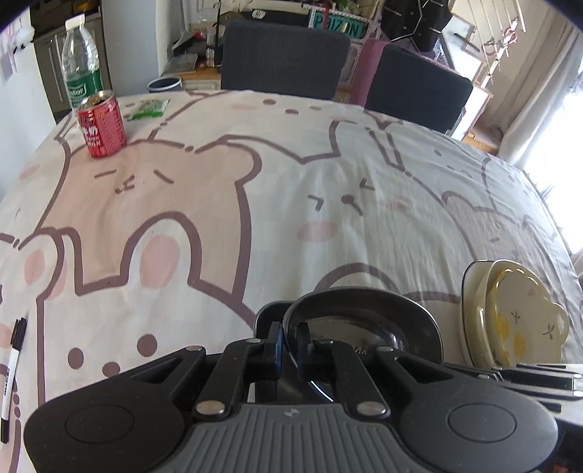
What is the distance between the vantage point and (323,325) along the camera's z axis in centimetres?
16.9

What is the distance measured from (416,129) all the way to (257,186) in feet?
1.336

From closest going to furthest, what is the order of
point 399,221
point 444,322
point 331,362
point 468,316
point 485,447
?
point 485,447
point 331,362
point 468,316
point 444,322
point 399,221

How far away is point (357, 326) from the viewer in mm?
174

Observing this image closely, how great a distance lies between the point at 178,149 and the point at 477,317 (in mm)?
422

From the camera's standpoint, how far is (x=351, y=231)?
12.33 inches

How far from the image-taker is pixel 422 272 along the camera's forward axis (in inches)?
11.86

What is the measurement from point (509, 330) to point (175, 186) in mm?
446

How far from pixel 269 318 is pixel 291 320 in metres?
0.045

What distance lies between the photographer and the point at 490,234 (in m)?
0.369

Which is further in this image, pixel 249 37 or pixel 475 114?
pixel 475 114

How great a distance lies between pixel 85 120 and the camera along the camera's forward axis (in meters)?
0.254

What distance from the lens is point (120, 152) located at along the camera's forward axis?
0.324 metres

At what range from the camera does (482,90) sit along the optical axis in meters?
1.468

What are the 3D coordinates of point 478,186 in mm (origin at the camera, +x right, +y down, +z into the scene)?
(378, -162, 436)

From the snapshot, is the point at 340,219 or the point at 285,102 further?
the point at 285,102

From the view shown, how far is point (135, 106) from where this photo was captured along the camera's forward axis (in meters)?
0.392

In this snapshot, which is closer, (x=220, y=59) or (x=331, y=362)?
(x=331, y=362)

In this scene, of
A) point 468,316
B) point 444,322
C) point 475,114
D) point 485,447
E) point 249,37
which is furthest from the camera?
point 475,114

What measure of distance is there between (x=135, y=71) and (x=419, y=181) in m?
2.112

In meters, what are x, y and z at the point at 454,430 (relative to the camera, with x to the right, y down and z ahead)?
(0.036, 0.037, 0.044)

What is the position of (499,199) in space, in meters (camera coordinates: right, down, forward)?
(0.439, -0.142, 0.435)

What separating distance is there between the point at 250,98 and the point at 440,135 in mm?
427
